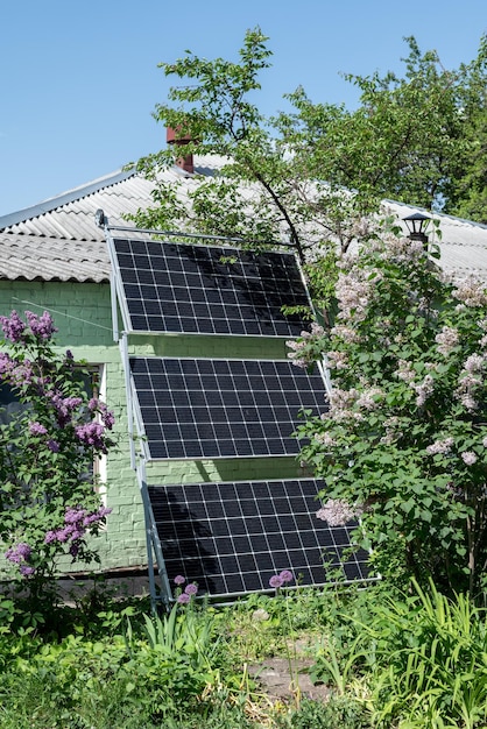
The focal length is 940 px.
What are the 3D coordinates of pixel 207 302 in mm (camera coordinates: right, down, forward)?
(-399, -699, 10516)

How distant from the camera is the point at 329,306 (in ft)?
36.6

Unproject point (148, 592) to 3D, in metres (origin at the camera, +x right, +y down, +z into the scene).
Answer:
(-0.97, 2.32, 9.56)

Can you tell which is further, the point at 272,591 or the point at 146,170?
the point at 146,170

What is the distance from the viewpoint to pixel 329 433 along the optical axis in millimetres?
7379

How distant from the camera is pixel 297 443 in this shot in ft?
32.5

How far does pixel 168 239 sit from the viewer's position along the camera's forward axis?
11.4m

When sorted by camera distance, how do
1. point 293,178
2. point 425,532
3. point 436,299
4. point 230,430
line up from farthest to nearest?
1. point 293,178
2. point 230,430
3. point 436,299
4. point 425,532

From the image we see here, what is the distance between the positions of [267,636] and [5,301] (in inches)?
208

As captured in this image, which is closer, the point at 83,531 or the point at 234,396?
the point at 83,531

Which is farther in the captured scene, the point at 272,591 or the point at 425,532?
the point at 272,591

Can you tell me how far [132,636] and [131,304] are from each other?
3.88 m

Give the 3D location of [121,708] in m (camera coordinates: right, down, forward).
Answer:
(-0.74, 2.10, 5.71)

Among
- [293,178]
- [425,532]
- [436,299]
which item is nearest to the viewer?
[425,532]

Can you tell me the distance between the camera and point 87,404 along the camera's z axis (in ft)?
26.6

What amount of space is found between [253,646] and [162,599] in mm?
1311

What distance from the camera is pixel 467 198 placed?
3161 cm

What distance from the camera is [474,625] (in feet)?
21.2

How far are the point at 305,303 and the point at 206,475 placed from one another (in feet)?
8.19

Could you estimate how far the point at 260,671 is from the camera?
663 cm

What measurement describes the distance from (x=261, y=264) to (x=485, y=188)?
734 inches

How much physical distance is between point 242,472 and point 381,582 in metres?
3.83

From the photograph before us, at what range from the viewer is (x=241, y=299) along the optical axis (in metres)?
10.7
